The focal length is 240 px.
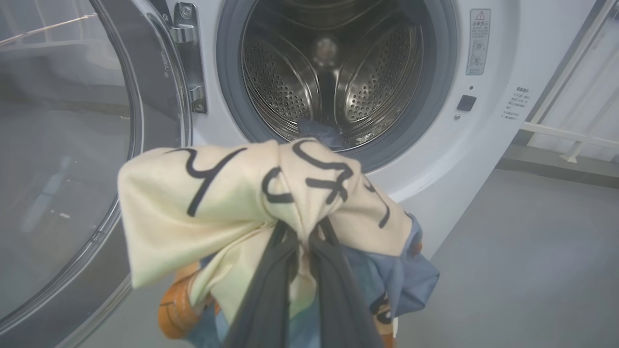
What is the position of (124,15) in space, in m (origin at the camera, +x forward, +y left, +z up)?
(0.215, 0.170, 0.142)

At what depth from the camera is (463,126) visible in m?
0.372

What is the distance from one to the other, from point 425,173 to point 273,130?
0.290m

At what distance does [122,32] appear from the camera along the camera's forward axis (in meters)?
0.217

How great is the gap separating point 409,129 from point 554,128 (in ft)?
4.645

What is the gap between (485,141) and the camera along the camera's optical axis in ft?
1.198

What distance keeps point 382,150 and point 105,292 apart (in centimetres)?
40.3

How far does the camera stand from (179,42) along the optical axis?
29.5cm

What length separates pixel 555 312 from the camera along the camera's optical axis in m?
0.565

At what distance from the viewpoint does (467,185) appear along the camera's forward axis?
410 millimetres

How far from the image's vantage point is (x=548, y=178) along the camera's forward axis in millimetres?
1191

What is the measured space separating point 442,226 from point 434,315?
0.787 ft

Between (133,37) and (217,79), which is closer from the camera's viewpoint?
(133,37)

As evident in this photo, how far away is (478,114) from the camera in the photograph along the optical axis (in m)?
0.358

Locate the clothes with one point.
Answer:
[217, 202]

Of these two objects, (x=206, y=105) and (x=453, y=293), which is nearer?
(x=206, y=105)

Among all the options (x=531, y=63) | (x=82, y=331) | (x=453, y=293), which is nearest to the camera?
(x=82, y=331)

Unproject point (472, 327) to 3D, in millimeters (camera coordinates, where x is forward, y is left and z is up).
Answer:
(521, -380, -370)
